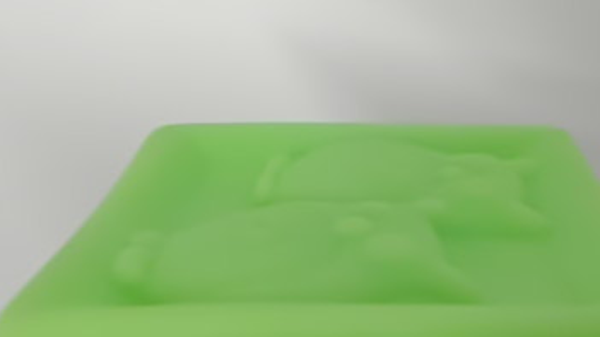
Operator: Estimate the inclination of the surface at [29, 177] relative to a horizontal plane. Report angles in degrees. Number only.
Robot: 0
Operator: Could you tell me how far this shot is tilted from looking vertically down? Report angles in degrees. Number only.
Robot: 20
